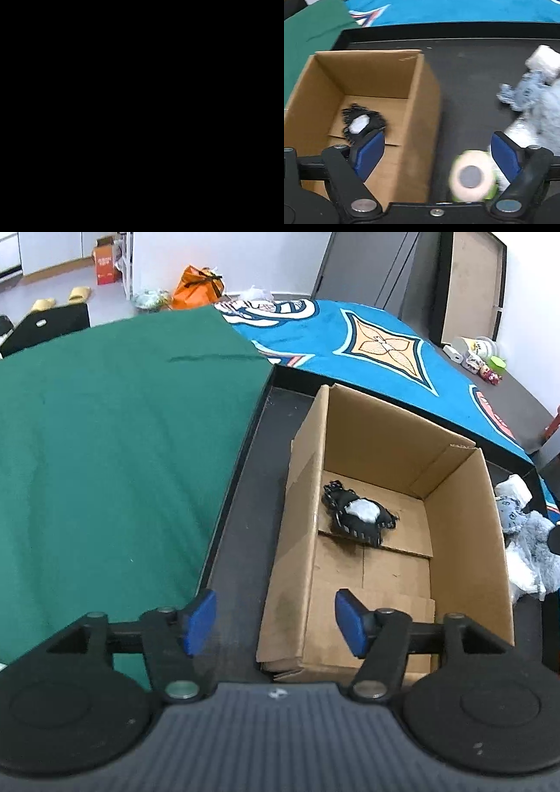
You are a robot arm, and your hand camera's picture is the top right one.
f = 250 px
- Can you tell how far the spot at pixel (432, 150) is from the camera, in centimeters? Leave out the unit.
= 27.0
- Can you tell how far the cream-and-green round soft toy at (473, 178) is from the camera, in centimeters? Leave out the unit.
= 24.5
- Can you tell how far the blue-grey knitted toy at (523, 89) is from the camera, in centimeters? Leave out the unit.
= 28.0
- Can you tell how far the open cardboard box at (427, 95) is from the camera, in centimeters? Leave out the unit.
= 25.3
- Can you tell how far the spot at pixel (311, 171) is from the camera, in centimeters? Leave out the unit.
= 8.9
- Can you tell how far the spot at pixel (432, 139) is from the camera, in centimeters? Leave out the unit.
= 26.9
